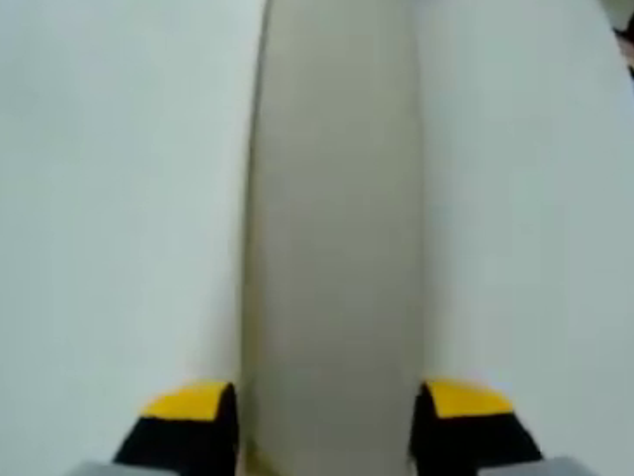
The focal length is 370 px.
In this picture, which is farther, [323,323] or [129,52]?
[129,52]

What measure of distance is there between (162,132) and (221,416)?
112mm

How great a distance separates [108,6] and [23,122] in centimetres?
8.2

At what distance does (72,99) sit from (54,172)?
39 millimetres

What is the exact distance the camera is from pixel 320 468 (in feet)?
0.31

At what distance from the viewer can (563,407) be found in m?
0.12

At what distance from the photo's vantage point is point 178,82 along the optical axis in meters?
0.14

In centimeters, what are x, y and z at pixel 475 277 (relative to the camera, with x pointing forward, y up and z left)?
(13.4, -1.6, -6.3)

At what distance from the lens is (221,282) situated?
12.9 cm

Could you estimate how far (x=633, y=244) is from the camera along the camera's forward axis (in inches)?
5.63

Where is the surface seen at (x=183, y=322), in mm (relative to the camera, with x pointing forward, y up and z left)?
(125, -31, 49)

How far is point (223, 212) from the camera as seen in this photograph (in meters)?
0.13

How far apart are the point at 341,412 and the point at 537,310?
3.85 inches

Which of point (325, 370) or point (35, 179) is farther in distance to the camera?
point (35, 179)

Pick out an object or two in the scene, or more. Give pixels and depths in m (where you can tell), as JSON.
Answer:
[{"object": "long beige cutlery case", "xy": [336, 160]}, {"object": "white table", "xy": [58, 247], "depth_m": 0.127}]

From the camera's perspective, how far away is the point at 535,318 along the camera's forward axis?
132 millimetres

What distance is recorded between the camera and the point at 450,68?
154 mm

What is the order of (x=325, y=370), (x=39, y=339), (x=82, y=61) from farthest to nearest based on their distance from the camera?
1. (x=82, y=61)
2. (x=39, y=339)
3. (x=325, y=370)
